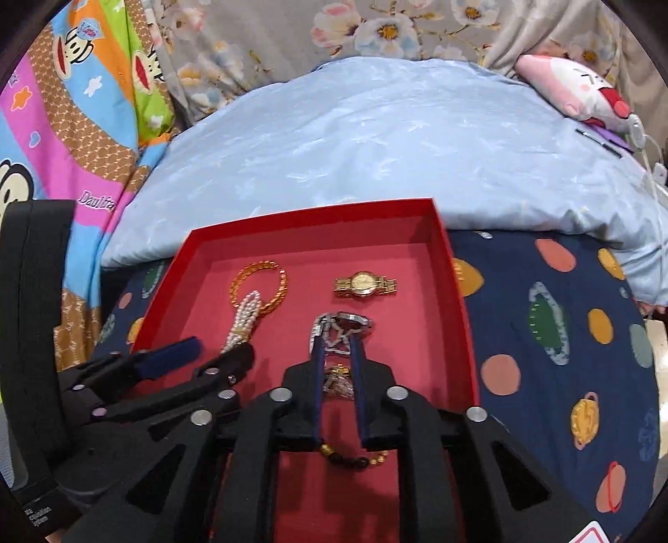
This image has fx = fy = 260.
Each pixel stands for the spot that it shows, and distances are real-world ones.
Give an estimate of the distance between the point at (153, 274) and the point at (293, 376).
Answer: 318 millimetres
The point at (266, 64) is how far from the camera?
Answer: 672 millimetres
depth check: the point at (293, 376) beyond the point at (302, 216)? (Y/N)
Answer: N
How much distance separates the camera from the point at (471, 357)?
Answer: 111 millimetres
